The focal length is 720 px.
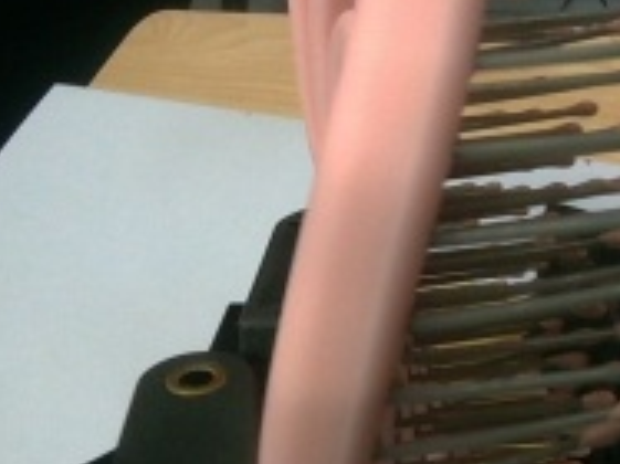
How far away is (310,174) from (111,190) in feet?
0.443

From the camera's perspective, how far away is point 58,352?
0.375 m

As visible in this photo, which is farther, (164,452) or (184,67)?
(184,67)

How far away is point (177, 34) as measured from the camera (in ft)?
1.759

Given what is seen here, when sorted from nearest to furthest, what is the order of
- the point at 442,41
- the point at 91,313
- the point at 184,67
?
1. the point at 442,41
2. the point at 91,313
3. the point at 184,67

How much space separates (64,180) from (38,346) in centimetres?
11.9

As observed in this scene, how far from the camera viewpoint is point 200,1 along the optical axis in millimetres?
1511

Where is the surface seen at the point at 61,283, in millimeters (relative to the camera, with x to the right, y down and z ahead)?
(-135, 28, 404)

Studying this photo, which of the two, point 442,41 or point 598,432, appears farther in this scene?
point 598,432

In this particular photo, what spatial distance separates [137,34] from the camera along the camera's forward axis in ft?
1.846

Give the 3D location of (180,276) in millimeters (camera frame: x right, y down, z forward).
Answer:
(-63, 22, 364)

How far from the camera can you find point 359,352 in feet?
0.182

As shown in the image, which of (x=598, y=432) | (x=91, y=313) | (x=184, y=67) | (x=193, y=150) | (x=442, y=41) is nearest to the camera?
(x=442, y=41)

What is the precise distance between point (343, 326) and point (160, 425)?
0.025m

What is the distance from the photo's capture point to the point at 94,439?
33.3 centimetres

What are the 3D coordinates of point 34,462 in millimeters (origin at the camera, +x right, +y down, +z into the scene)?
(-126, 106, 341)

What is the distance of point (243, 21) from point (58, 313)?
238 millimetres

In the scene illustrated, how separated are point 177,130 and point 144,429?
379 mm

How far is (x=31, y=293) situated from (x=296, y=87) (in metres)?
0.191

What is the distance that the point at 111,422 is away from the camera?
333 millimetres

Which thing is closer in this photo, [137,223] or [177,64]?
[137,223]

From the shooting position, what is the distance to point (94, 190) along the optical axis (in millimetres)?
439

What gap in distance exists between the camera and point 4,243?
1.481 ft
